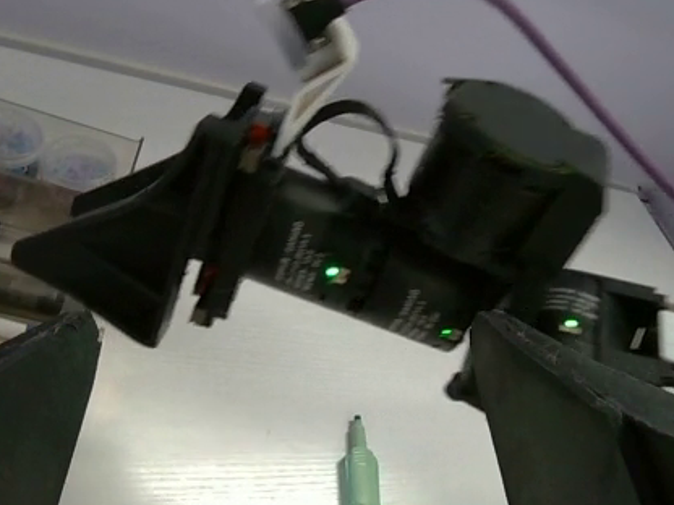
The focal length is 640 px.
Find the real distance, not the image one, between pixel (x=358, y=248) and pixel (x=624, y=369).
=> 11.9 cm
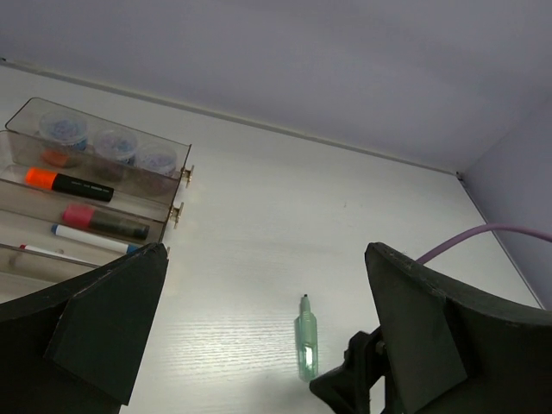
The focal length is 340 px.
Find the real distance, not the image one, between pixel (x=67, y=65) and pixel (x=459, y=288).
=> 75.1 cm
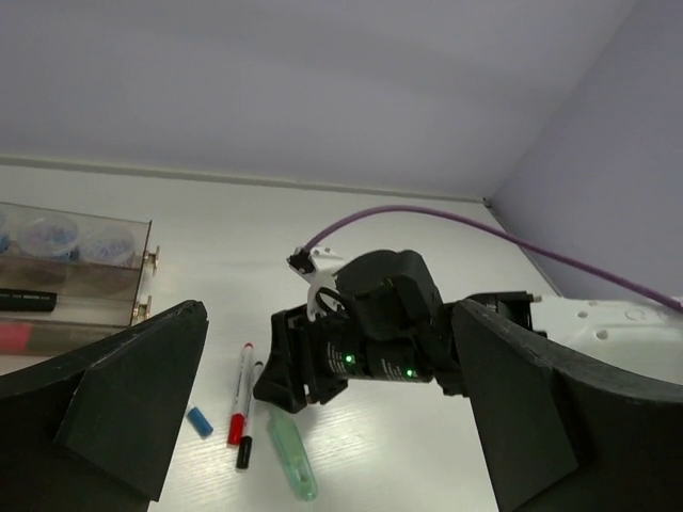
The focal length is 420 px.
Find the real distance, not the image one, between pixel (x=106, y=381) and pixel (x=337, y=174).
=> 80.4 cm
